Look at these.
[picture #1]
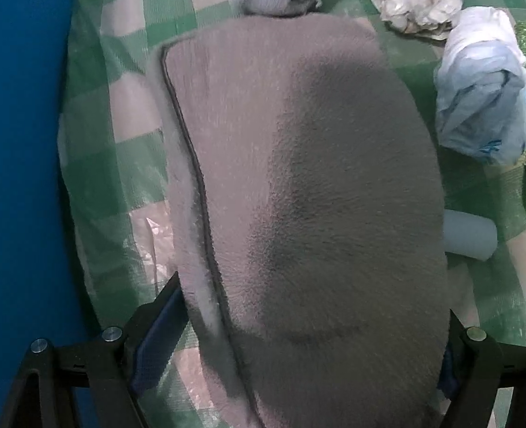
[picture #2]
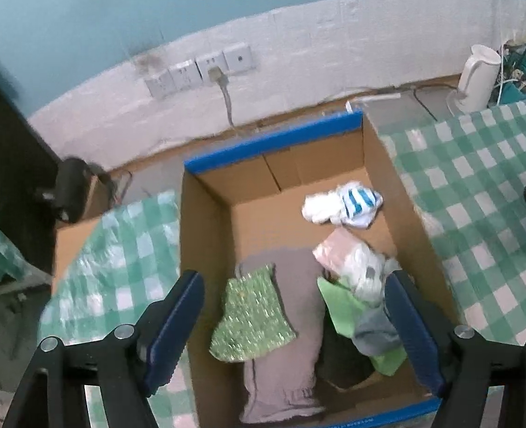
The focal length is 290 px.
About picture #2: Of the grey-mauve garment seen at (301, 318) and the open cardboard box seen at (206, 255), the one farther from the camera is the open cardboard box.
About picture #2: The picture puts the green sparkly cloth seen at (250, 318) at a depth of 27.7 cm.
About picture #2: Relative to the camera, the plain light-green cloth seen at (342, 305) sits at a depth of 28.4 cm.
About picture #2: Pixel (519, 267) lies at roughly 27.1 cm from the camera.
